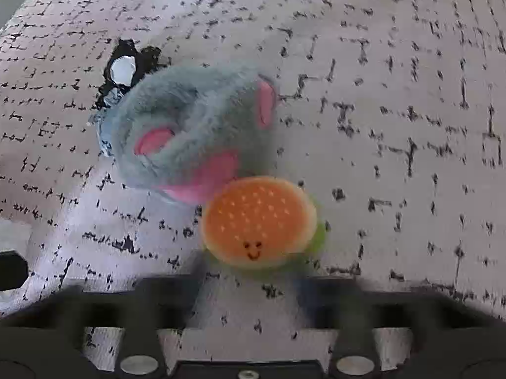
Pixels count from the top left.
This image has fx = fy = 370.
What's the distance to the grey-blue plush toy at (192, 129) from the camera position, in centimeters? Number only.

18.2

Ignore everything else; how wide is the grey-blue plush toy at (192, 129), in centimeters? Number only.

7.6

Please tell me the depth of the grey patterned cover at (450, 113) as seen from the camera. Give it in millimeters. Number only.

224

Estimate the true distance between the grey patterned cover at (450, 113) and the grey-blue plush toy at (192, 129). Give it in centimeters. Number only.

17.2

